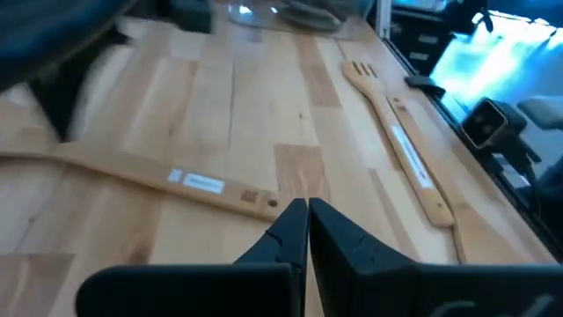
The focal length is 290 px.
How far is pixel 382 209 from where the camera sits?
24.3cm

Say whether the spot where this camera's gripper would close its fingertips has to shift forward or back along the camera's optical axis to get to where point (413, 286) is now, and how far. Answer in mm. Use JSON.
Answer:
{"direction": "back", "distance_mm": 73}

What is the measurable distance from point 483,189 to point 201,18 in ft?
0.98

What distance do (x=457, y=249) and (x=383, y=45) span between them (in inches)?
16.31

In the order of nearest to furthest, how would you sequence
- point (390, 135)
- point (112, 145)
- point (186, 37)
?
point (112, 145) → point (390, 135) → point (186, 37)

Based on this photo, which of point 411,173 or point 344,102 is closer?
point 411,173

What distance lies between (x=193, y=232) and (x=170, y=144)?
0.09 metres

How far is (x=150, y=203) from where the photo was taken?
0.679 feet

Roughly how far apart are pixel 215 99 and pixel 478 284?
30.5 cm

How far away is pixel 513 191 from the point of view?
0.946 ft

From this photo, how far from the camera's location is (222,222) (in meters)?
0.21

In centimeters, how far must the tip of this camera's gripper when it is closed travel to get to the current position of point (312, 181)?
14.3

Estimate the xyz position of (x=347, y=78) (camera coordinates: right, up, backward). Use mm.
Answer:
(90, 116, -401)

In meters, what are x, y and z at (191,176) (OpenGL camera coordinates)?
(-0.070, -0.012, -0.217)

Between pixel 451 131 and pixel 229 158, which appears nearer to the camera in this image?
pixel 229 158

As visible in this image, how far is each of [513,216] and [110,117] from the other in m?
0.39

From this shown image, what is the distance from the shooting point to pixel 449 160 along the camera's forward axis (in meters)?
0.31

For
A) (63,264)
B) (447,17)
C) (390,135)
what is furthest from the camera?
(447,17)

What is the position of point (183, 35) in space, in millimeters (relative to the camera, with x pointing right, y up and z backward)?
(-143, 180, -406)

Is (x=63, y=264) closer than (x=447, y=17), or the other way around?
(x=63, y=264)

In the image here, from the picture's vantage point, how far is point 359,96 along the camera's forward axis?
372 millimetres

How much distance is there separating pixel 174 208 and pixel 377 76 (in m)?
0.34

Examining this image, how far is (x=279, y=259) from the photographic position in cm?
6.1

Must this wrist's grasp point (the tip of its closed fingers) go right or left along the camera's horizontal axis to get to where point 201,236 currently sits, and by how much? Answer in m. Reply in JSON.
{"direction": "left", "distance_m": 0.066}

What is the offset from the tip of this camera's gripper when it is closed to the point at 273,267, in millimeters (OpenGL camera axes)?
(-11, 6, 73)

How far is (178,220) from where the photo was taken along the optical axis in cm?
20.1

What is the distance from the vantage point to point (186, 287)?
0.04 m
